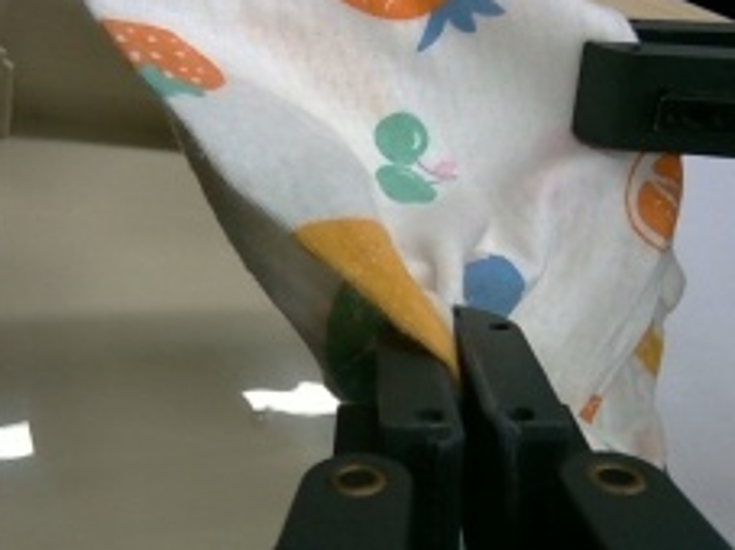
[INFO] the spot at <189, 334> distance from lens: 252 mm.
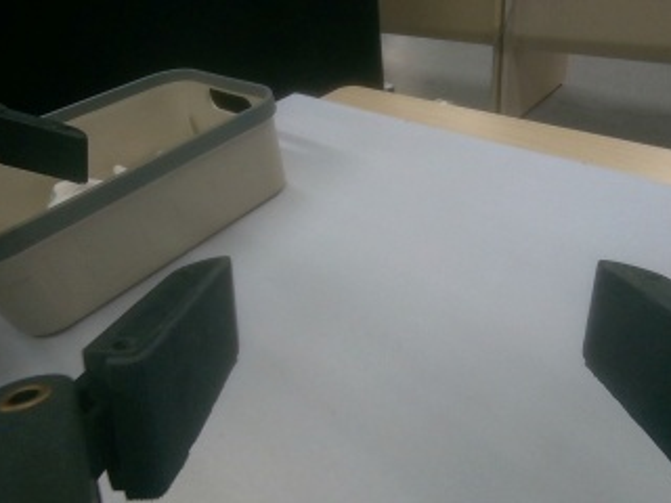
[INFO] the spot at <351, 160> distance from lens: 466 mm.
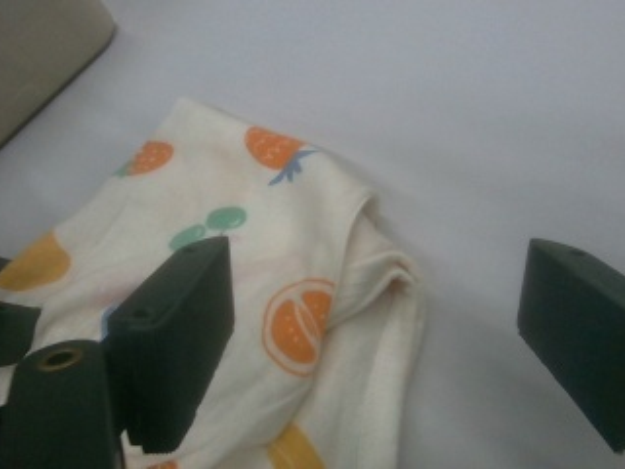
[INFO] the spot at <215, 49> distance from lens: 253 mm.
